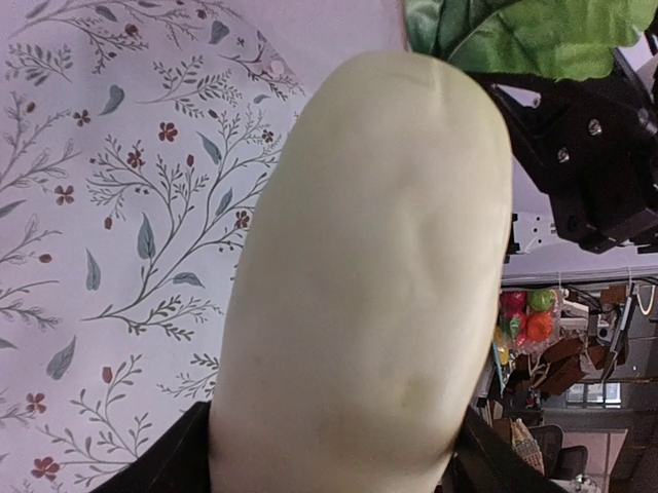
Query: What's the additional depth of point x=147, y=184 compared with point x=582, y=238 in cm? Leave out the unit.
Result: 9.5
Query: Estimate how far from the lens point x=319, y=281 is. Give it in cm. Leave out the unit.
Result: 6.2
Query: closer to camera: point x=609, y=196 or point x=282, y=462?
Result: point x=282, y=462
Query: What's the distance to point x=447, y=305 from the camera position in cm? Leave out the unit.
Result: 6.1
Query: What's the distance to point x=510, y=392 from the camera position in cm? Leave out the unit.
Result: 405.9
